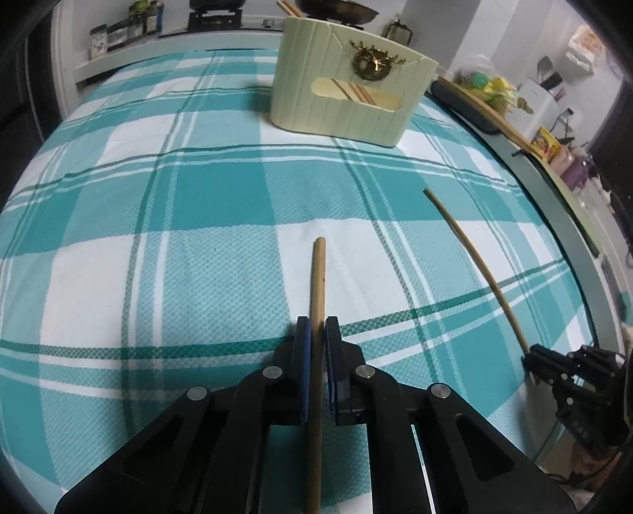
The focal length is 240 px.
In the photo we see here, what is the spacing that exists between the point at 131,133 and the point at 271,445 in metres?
0.304

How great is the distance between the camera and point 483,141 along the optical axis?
42.6 centimetres

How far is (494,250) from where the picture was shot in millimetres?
211

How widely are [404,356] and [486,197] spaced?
27.5 cm

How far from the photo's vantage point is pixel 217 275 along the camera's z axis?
0.131 m

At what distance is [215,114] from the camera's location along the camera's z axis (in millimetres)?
223

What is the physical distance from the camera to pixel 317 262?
0.150 m

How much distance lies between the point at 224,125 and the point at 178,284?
7.10 inches

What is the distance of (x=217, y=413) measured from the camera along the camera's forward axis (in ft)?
0.199

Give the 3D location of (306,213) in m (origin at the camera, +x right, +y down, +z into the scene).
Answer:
(-0.006, -0.034, 0.171)

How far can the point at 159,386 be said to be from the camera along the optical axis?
0.091m

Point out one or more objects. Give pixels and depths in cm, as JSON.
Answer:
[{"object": "thick wooden chopstick", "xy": [318, 276], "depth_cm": 14.4}]

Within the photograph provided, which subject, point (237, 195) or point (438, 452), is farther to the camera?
point (237, 195)

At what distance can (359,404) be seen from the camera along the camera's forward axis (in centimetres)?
6.6

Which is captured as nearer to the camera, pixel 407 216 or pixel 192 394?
pixel 192 394

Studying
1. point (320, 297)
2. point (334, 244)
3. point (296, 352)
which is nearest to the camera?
point (296, 352)

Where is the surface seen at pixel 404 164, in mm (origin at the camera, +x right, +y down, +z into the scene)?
(102, -109, 247)

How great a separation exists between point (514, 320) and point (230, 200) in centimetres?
26.7
